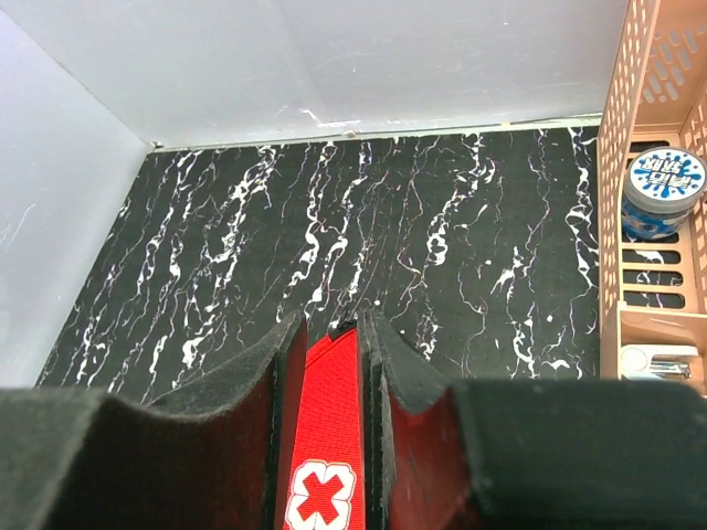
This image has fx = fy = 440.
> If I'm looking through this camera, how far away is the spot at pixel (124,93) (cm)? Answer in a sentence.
Relative to the camera, the spot at pixel (124,93) sits at a depth of 71.4 cm.
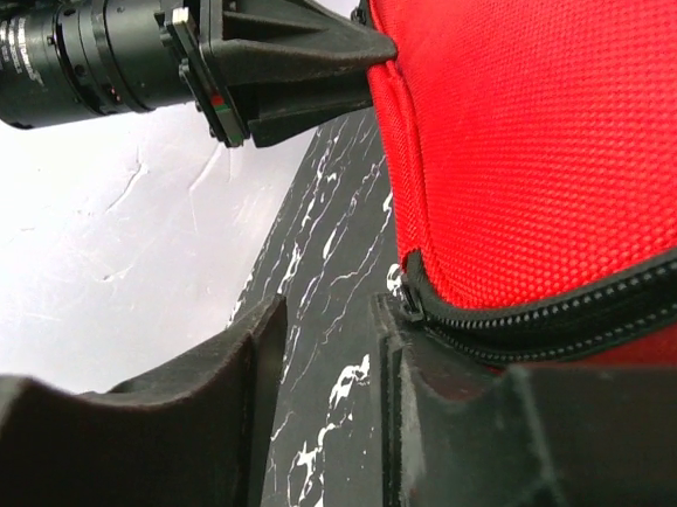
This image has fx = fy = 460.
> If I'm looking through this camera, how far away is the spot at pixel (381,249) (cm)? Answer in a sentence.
Relative to the camera, the spot at pixel (381,249) sits at a depth of 30.2 cm.
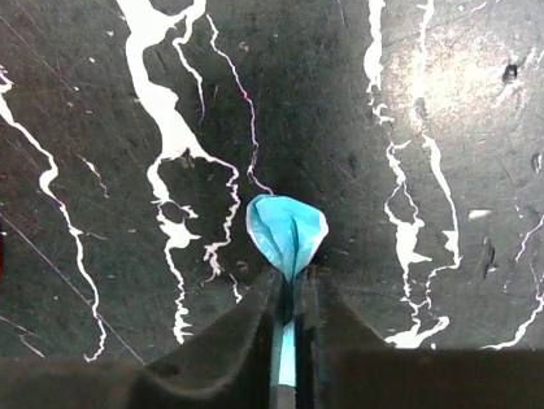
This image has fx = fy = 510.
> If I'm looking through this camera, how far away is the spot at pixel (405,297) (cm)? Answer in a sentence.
Relative to the camera, the spot at pixel (405,297) sits at a depth of 15.4 cm.
